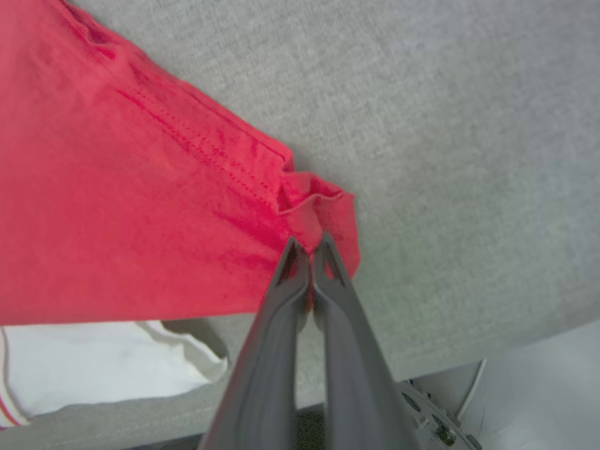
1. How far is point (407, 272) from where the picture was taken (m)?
0.126
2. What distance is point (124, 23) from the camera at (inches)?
5.5
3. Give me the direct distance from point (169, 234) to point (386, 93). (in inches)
4.3
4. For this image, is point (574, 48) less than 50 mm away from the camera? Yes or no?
no
